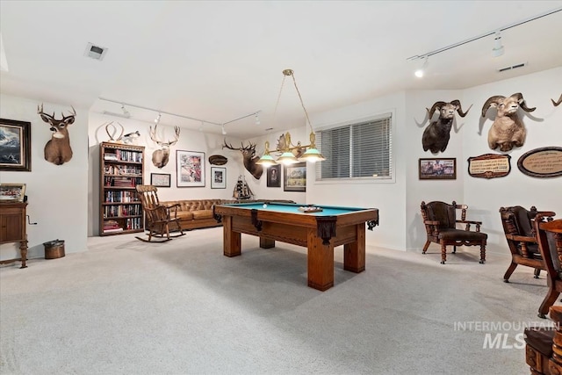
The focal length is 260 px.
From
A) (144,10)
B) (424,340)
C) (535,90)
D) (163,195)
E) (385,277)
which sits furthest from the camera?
(163,195)

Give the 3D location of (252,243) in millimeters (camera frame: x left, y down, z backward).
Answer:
(580, 1142, -5191)

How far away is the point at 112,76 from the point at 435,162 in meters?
5.46

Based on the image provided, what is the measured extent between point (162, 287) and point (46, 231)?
9.88 ft

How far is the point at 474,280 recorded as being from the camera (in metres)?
3.14

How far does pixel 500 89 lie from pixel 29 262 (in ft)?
26.7

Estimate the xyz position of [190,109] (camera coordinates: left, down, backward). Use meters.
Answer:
(2.02, -1.76, -5.75)

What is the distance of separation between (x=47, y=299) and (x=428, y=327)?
3652 millimetres

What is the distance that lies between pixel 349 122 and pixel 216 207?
10.8 ft

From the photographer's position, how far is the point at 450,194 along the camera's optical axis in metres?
4.74

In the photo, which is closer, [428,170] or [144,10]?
[144,10]

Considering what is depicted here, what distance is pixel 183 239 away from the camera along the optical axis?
5.64m

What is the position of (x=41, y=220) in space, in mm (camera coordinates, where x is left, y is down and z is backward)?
(4032, 562, -4305)

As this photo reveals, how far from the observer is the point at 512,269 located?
3.02 meters

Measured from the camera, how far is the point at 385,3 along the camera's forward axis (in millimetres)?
2432

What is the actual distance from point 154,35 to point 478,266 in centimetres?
521

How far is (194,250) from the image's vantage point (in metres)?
4.64

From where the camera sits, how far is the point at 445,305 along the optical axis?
2.50 m

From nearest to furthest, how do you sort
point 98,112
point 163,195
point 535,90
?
point 535,90, point 98,112, point 163,195

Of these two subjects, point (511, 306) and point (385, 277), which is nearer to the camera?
point (511, 306)

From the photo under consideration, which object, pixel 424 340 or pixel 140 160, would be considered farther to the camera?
pixel 140 160

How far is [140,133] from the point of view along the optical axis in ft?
22.2

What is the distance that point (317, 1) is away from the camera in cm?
241
